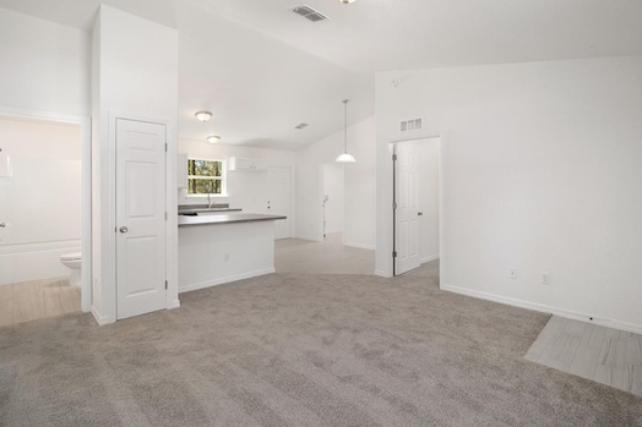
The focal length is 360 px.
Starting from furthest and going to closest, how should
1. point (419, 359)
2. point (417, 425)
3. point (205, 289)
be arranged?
point (205, 289) > point (419, 359) > point (417, 425)

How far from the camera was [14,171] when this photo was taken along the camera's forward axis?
17.3 ft

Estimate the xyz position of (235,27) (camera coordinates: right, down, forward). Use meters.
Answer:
(-0.95, -2.11, 4.05)

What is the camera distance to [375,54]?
4.21m

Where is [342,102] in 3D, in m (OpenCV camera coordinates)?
(0.42, -2.12, 6.78)

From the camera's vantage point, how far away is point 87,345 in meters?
3.19

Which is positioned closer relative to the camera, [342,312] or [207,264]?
[342,312]

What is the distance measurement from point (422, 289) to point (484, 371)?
7.00 ft

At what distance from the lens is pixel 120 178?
3678mm

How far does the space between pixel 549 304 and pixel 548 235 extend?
732mm

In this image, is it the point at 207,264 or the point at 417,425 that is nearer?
the point at 417,425

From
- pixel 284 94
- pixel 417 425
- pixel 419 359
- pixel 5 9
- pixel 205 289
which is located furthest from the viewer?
pixel 284 94

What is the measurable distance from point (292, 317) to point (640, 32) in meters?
3.89

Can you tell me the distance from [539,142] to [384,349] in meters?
2.75

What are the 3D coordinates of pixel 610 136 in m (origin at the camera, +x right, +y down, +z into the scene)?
(2.79, -0.74, 3.33)

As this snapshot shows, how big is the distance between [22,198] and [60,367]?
3.71 meters

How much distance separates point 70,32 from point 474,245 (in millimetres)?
5045

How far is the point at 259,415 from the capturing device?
7.10 ft

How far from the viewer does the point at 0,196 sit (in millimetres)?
5234

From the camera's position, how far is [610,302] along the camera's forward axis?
3425 mm

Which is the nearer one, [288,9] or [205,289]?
[288,9]

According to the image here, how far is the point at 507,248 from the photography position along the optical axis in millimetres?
4111

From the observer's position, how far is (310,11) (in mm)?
3196
